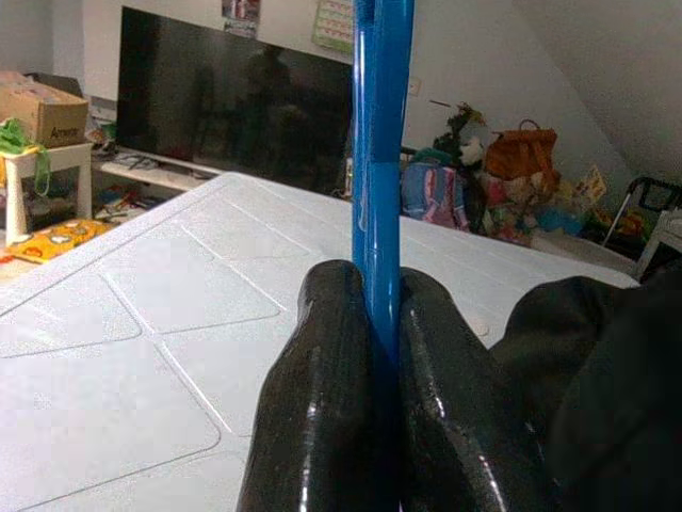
Prompt: I'd like to know the distance between the spot at pixel (125, 448) and the blue bar located at (379, 192). [mm] Answer in JSON.
Response: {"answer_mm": 221}

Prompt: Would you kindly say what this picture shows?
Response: It shows a black gripper holding a blue object over a white surface in a cluttered room with a large television.

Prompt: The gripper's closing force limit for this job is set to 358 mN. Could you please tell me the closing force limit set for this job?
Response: The closing force limit is 358 mN.

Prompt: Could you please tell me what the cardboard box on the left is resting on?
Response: The cardboard box is on a small white table.

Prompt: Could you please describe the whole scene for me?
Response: A black two-fingered gripper holds an upright blue object above a white surface with a pattern of lines. Behind it are a large dark television, a cardboard box on a small white table, and a cluttered pile of bags and other items. Black fabric is visible at the lower right, and the room has pale walls with a sloped section on the right.

